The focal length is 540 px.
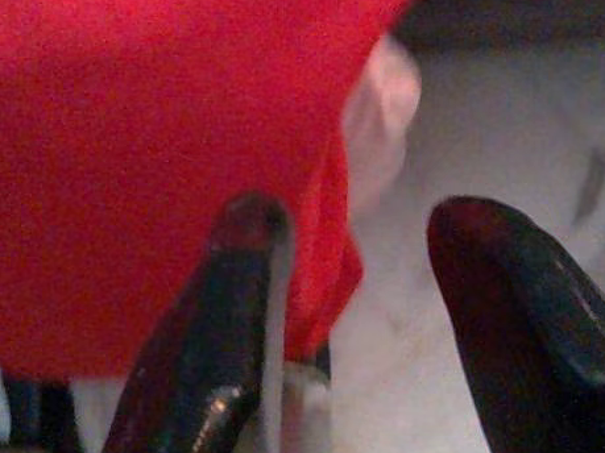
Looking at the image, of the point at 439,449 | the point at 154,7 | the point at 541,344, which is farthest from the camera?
the point at 439,449

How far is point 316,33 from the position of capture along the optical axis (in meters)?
0.17

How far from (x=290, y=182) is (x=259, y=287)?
0.14 meters

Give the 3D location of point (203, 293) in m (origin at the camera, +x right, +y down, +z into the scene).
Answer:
(-0.012, 0.008, 0.065)

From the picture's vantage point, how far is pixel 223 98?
0.560ft

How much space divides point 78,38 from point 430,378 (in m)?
0.57

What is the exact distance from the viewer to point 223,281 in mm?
67

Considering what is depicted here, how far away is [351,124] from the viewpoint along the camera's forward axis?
1.036 ft

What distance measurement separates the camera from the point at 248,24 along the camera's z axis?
16.2 cm

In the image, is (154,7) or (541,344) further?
(154,7)

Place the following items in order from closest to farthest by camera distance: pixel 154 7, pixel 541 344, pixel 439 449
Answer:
1. pixel 541 344
2. pixel 154 7
3. pixel 439 449

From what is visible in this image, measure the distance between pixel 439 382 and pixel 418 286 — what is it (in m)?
0.11

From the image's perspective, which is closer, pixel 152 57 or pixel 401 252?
pixel 152 57

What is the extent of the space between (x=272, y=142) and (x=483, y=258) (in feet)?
0.39

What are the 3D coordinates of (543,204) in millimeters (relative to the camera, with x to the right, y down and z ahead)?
(291, -27, 644)

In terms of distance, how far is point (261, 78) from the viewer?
0.17m

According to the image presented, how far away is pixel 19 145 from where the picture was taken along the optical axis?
0.573 feet

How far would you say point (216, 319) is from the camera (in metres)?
0.06

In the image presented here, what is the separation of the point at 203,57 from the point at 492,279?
122mm

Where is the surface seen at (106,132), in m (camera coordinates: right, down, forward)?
(-0.065, -0.031, 0.173)

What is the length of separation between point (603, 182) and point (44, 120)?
65.5 centimetres

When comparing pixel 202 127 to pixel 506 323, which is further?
pixel 202 127

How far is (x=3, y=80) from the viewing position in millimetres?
160
